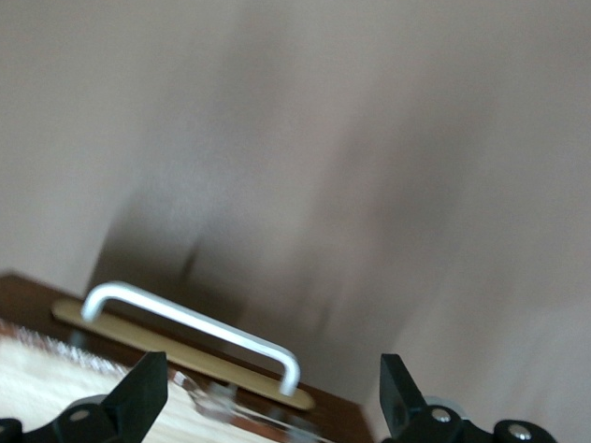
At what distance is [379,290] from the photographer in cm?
42.9

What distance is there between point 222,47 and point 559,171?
41.8cm

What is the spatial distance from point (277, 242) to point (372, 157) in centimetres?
14.6

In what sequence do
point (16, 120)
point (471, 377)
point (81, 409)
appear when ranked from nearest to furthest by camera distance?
1. point (81, 409)
2. point (16, 120)
3. point (471, 377)

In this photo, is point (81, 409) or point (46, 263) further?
point (46, 263)

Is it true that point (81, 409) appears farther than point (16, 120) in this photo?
No

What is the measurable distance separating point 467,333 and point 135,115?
1.521 feet

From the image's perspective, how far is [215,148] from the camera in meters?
0.403

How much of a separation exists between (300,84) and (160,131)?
0.534 ft

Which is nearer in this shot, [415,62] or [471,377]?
[415,62]

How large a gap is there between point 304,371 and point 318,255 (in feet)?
0.467

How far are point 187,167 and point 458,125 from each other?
1.027ft

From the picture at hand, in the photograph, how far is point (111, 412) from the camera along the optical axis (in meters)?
0.113

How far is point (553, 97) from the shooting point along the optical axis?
0.420 meters

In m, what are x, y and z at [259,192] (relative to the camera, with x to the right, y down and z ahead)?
(-0.041, -0.032, 0.411)

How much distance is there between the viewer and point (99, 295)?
263 mm

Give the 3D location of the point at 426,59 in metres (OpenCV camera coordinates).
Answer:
(0.148, -0.183, 0.407)

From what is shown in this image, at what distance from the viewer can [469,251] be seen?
43.2cm

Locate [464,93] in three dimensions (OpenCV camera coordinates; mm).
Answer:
(194, -147, 414)

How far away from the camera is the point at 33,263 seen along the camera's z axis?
402mm

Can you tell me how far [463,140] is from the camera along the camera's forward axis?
41.9cm

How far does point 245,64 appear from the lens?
397 millimetres

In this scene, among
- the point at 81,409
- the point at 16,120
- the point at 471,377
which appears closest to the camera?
the point at 81,409
